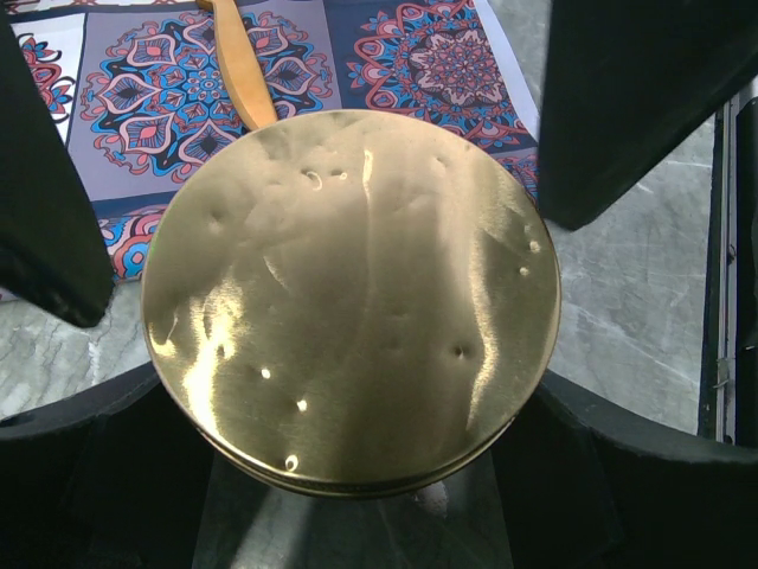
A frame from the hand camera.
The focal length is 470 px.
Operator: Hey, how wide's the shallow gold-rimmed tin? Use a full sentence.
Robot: The true width of the shallow gold-rimmed tin is 0.08 meters.
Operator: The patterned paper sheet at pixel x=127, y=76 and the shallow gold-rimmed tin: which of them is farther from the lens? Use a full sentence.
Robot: When the patterned paper sheet and the shallow gold-rimmed tin are compared by camera distance, the farther is the patterned paper sheet.
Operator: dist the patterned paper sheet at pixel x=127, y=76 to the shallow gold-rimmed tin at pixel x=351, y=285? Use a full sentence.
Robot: The estimated distance from the shallow gold-rimmed tin at pixel x=351, y=285 to the patterned paper sheet at pixel x=127, y=76 is 0.19 meters.
